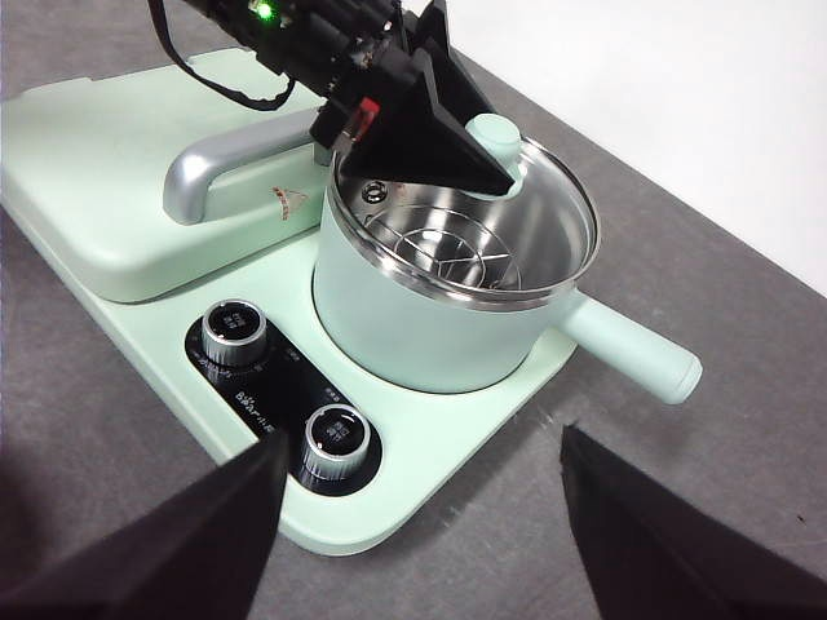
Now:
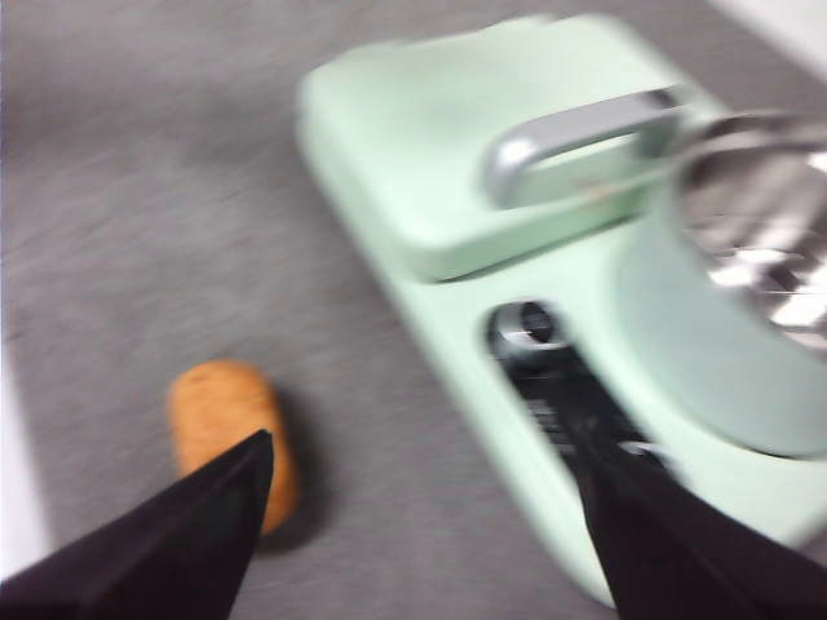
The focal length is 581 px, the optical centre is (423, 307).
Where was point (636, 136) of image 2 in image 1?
[314, 149]
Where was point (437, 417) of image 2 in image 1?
[169, 434]
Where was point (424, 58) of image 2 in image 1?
[109, 93]
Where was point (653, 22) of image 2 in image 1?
hidden
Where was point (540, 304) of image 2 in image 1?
[243, 304]
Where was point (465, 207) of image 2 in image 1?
[156, 225]
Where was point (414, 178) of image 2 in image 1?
[100, 205]
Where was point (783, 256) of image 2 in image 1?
[444, 234]
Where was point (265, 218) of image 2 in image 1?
out of view
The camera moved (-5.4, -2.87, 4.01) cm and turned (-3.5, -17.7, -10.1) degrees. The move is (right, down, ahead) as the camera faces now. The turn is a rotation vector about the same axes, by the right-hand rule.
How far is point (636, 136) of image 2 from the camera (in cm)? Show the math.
Match in image 1: (314, 149)
Lens distortion: small
Without the rotation = (314, 149) rotated by (3.5, 17.7, 10.1) degrees = (527, 109)
Shift in x = 527 − 636 = -109 px
Pixels from centre = 527 − 423 = 104 px
Depth = (focal length × move right − pixels from centre × move ahead) ÷ shift = (581 × (-5.4) − 104 × 4.01) ÷ (-109) = (-3137.4 − 417.04) ÷ (-109) = -3554.44 ÷ (-109) = 32.6 cm
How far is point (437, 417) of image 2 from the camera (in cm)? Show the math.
Match in image 1: (169, 434)
Lens distortion: small
Without the rotation = (169, 434) rotated by (3.5, 17.7, 10.1) degrees = (350, 361)
Shift in x = 350 − 437 = -87 px
Pixels from centre = 350 − 423 = -73 px
Depth = (focal length × move right − pixels from centre × move ahead) ÷ shift = (581 × (-5.4) − (-73) × 4.01) ÷ (-87) = (-3137.4 − (-292.73)) ÷ (-87) = -2844.67 ÷ (-87) = 32.7 cm
